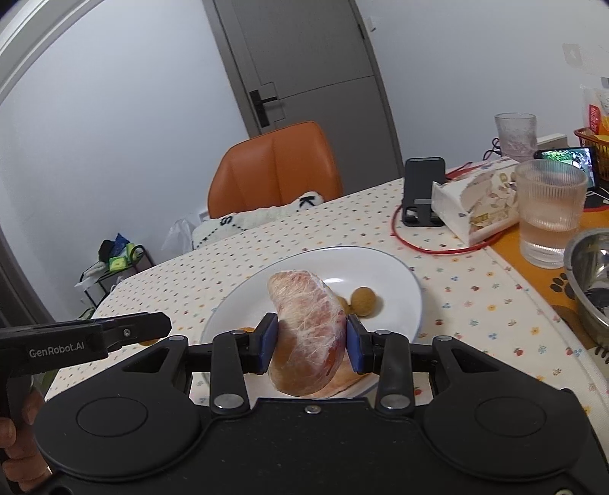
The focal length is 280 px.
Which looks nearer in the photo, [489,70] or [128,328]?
[128,328]

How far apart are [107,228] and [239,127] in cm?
125.5

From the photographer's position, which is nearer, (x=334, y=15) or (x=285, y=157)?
(x=285, y=157)

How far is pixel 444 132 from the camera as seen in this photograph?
43.91 inches

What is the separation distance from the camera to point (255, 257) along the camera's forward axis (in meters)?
0.465

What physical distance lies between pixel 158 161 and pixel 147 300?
1.508 meters

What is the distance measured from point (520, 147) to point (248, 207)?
31.61 inches

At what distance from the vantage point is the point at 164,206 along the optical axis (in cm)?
173.7

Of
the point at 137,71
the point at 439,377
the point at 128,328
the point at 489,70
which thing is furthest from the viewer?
the point at 137,71

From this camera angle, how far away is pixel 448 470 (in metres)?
0.035

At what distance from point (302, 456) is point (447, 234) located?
358 mm

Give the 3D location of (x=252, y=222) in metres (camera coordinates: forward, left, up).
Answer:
(0.822, 0.177, 0.086)

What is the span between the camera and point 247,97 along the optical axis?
4.908 feet

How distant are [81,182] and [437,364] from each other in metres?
2.353

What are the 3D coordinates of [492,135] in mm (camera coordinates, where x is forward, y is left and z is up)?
(798, -633, 411)

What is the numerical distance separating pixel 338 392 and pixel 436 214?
298mm

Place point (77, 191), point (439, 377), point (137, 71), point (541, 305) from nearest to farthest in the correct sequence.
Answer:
point (439, 377)
point (541, 305)
point (137, 71)
point (77, 191)

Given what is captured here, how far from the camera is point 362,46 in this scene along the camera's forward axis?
55.77 inches

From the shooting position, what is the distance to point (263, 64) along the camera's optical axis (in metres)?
1.412

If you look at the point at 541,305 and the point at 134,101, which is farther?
the point at 134,101

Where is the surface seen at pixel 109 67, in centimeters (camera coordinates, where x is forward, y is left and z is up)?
(122.5, 136.6, 123.8)

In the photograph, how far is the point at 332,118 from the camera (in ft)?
5.302

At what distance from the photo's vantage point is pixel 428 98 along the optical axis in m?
1.116
